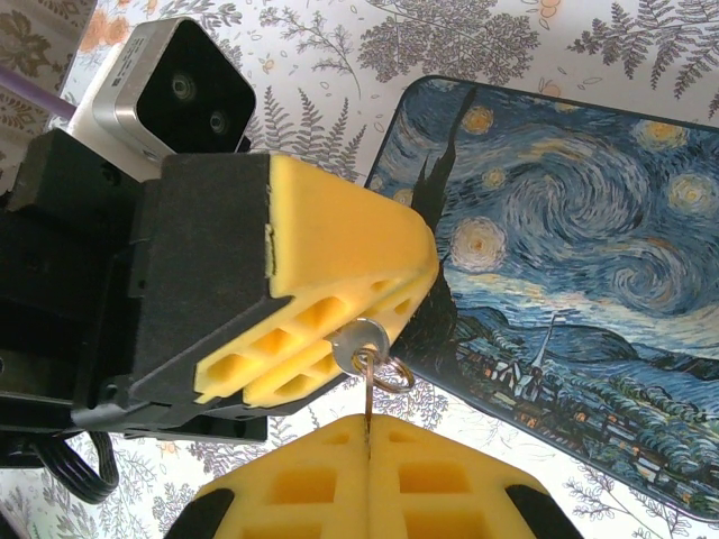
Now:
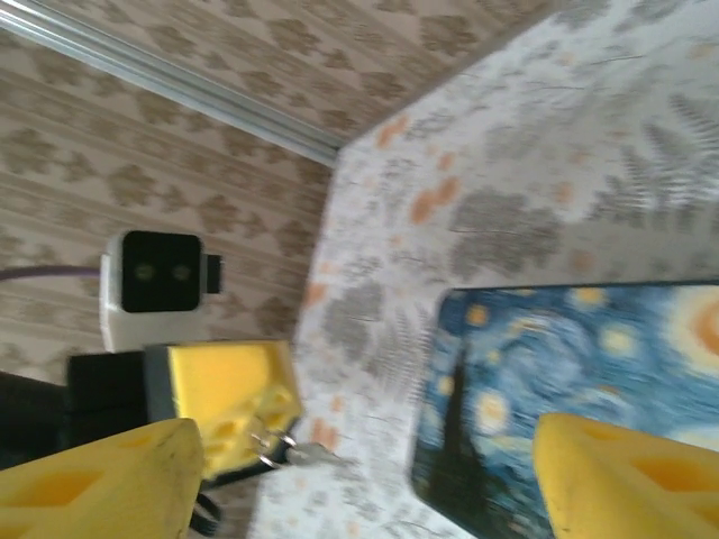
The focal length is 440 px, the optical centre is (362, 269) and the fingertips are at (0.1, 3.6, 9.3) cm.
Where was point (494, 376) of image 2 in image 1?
[491, 203]
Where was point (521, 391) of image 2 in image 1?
[531, 227]
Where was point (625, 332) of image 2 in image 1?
[698, 183]
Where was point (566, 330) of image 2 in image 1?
[617, 166]
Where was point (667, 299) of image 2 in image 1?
out of view
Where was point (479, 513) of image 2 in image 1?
[442, 357]
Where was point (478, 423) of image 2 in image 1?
[453, 255]
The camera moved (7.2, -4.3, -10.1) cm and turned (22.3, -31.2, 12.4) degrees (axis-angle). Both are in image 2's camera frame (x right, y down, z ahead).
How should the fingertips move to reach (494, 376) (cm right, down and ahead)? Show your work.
In image 1: (491, 203)
Lens distortion: small
Corrected for the turn = (491, 203) rotated by (-22.3, 31.2, -12.4) degrees = (839, 317)
Disparity in x = 839 - 494 = 345 px
Pixels from centre = 839 - 362 = 477 px
Depth = (focal length * move right - pixels from centre * move ahead) / disparity = (440 * 7.2 - 477 * (-10.1)) / 345 = (3168 - (-4817.7)) / 345 = 7985.7 / 345 = 23.1 cm
Right of the camera = (x - centre x) * depth / focal length = (494 - 362) * 23.1 / 440 = 6.9 cm
Down from the camera = (y - centre y) * depth / focal length = (376 - 269) * 23.1 / 440 = 5.6 cm
Offset = (right, down, depth) - fingertips = (6.9, 5.6, 23.1) - (0.1, 3.6, 9.3) = (6.8, 2.0, 13.8) cm
Between the fingers? no
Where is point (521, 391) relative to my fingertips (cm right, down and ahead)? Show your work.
In image 1: (531, 227)
Lens distortion: small
Corrected for the turn = (531, 227) rotated by (-22.3, 31.2, -12.4) degrees = (941, 337)
Disparity in x = 941 - 521 = 420 px
Pixels from centre = 941 - 362 = 579 px
Depth = (focal length * move right - pixels from centre * move ahead) / disparity = (440 * 7.2 - 579 * (-10.1)) / 420 = (3168 - (-5847.9)) / 420 = 9015.9 / 420 = 21.5 cm
Right of the camera = (x - centre x) * depth / focal length = (521 - 362) * 21.5 / 440 = 7.8 cm
Down from the camera = (y - centre y) * depth / focal length = (391 - 269) * 21.5 / 440 = 6.0 cm
Offset = (right, down, depth) - fingertips = (7.8, 6.0, 21.5) - (0.1, 3.6, 9.3) = (7.7, 2.4, 12.2) cm
Between the fingers? no
